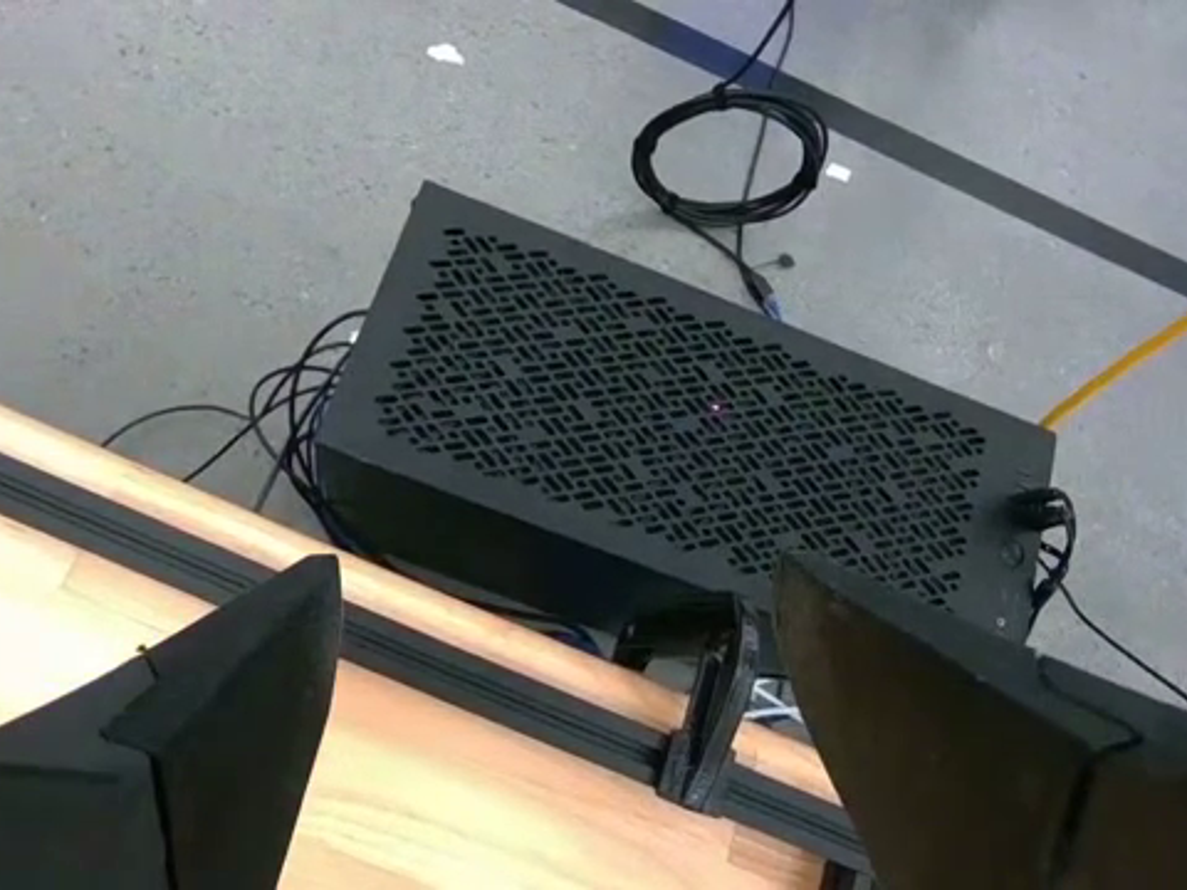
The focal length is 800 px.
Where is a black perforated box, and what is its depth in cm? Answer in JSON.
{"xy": [599, 436], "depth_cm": 64.2}
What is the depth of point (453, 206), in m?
0.663
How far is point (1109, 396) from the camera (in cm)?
144.9
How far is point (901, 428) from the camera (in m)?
0.683
